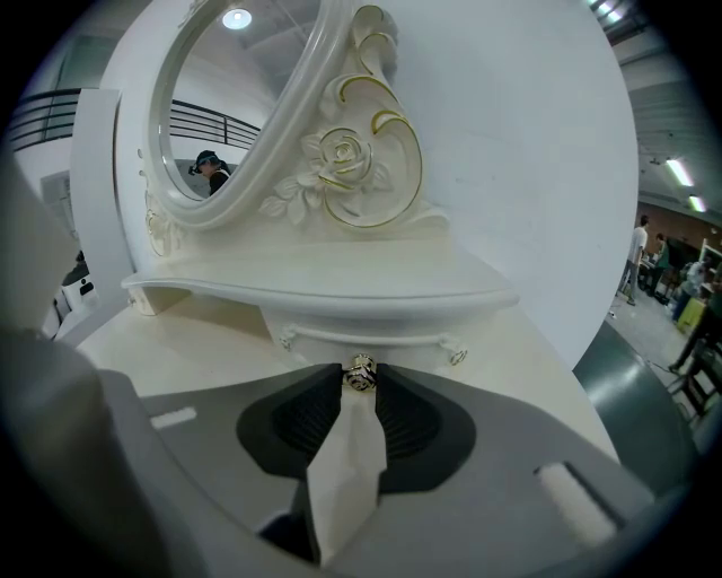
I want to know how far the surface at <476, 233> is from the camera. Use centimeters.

19.1 centimeters

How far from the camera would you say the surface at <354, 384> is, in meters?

0.103 meters

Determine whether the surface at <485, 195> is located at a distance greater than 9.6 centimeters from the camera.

Yes

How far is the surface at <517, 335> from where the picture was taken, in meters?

0.160 meters

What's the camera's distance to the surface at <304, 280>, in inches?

4.6 inches

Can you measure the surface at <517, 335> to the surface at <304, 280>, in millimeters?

243 millimeters

